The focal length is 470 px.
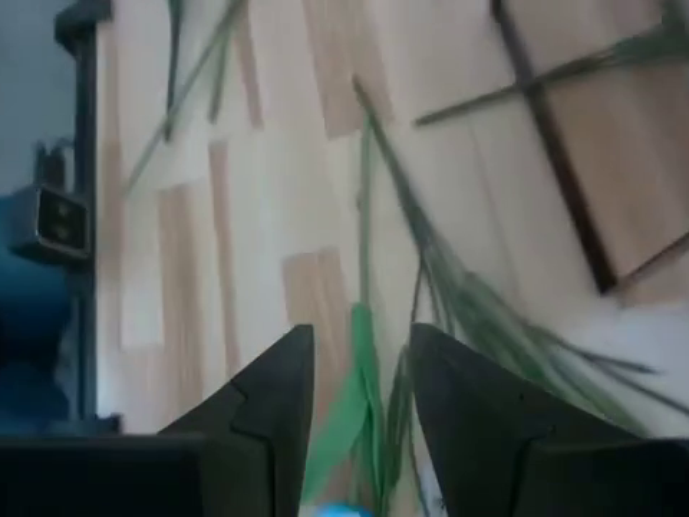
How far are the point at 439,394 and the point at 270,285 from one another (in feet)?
0.71

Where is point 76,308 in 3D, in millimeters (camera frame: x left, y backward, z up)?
(192, -322, -36)

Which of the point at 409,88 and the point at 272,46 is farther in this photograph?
the point at 272,46

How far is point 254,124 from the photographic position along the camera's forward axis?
12.98 inches

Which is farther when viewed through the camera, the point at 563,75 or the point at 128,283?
the point at 128,283

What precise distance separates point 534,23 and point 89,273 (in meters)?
0.34

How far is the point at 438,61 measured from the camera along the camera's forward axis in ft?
1.02

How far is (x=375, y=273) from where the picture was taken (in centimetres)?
28.0

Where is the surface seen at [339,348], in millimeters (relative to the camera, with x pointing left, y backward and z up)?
(3, -273, -52)

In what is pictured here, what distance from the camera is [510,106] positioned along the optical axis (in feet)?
0.95

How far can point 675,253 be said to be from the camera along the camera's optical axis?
24.7 centimetres

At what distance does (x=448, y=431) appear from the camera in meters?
0.08

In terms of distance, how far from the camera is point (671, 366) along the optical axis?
23.4 centimetres

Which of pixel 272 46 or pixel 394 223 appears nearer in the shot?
pixel 394 223

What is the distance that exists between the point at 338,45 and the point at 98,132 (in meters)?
0.20

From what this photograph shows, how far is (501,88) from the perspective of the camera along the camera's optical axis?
0.29m

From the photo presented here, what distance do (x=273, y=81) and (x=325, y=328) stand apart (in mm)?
184

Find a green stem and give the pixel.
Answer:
(359, 376)
